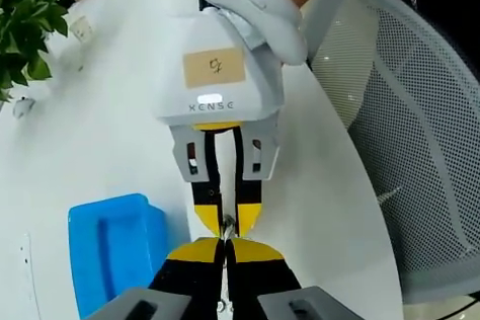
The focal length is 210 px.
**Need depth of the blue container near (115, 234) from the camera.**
0.234 m.

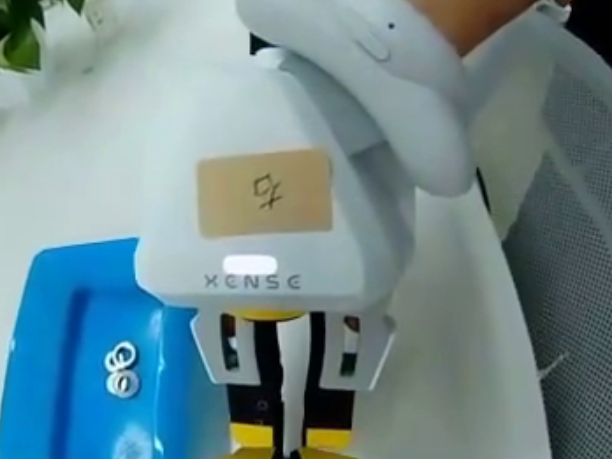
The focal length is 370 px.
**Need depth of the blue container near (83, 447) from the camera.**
0.210 m.

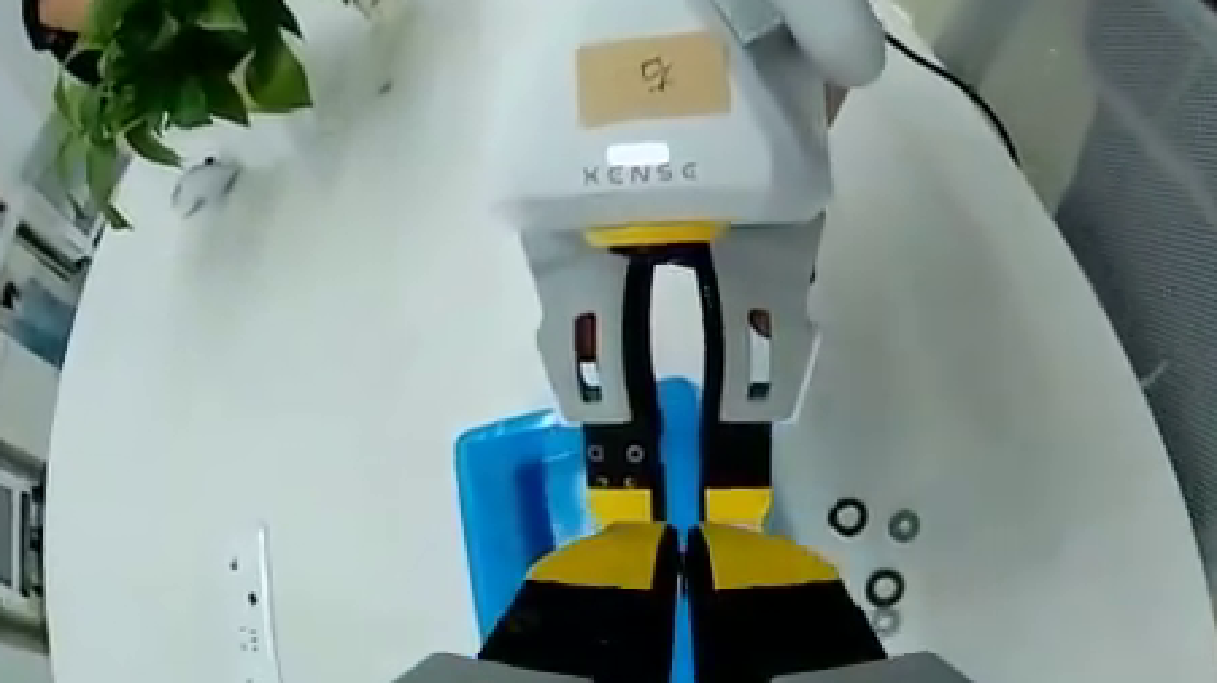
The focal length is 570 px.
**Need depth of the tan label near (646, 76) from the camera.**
0.092 m.

